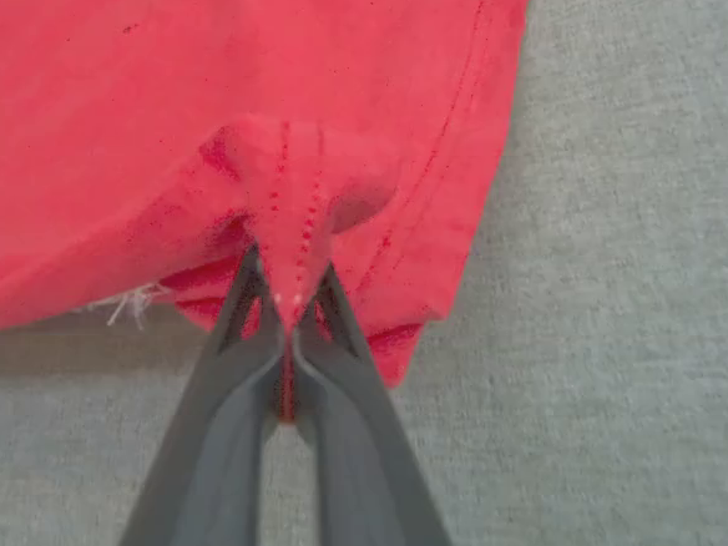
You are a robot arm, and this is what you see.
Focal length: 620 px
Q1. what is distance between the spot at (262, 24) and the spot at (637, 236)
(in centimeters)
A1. About 16.3 centimeters apart.

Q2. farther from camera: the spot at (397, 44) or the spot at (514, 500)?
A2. That would be the spot at (397, 44).

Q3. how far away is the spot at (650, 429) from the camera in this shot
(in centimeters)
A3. It's 16.0 centimeters away.

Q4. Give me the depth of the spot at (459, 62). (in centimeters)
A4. Somewhere near 20.1 centimeters.

